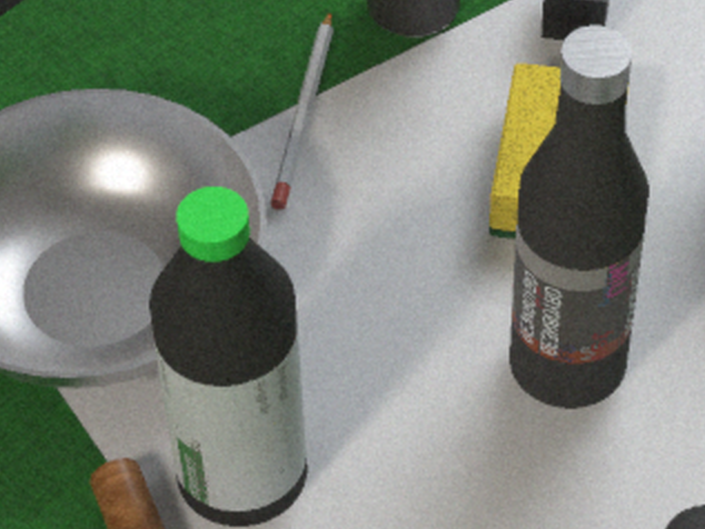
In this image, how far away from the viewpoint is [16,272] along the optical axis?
1198mm

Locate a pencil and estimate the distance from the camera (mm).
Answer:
(301, 116), 1254 mm

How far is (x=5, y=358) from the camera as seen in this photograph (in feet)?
3.766

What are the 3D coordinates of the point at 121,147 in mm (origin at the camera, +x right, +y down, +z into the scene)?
(-122, -62, 1217)

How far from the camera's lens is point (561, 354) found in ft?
3.637

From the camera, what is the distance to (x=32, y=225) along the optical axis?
1.213 metres

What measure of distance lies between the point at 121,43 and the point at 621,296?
0.366 metres

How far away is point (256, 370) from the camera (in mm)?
1008

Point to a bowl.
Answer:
(63,232)

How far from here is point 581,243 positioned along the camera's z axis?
1.037m

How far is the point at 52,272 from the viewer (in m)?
1.199

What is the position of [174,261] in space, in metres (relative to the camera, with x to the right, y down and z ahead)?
(-0.077, -0.001, 0.993)

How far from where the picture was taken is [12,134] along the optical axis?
1.205 m
